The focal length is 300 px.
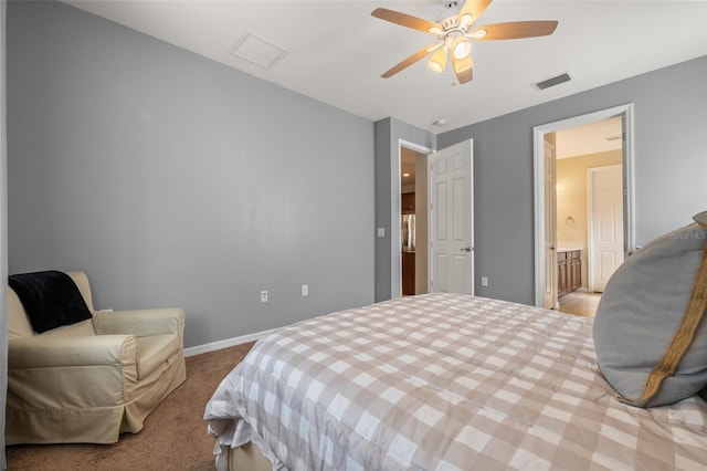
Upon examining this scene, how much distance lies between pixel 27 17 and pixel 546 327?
3663mm

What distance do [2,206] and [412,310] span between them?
6.51 feet

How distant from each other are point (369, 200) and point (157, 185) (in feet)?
8.15

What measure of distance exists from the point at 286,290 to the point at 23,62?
8.65ft

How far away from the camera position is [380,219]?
418 centimetres

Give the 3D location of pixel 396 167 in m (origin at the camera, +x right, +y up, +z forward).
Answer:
(0.58, 0.93, 4.12)

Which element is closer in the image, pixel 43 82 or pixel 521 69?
pixel 43 82

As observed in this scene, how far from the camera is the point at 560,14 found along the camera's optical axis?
86.4 inches

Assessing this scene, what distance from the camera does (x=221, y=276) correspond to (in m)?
2.86

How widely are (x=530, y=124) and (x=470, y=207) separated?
1.24 meters

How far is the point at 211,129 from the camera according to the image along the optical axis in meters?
2.81

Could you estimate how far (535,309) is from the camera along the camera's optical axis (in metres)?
1.66

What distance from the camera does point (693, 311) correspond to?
68 centimetres

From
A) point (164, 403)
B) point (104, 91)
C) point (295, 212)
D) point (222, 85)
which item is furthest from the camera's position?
point (295, 212)

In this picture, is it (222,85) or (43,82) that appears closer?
(43,82)

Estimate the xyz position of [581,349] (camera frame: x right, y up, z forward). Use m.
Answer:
(0.83, -0.42, 1.10)

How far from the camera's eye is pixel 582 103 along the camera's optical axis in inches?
133

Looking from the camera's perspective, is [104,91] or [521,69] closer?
[104,91]

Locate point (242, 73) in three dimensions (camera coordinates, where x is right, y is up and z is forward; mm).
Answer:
(-1108, 1616, 3012)

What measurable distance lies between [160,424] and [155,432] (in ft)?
0.24

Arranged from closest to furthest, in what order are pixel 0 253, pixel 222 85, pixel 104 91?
1. pixel 0 253
2. pixel 104 91
3. pixel 222 85

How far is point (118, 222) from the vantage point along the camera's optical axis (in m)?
2.35

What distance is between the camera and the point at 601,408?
726 mm
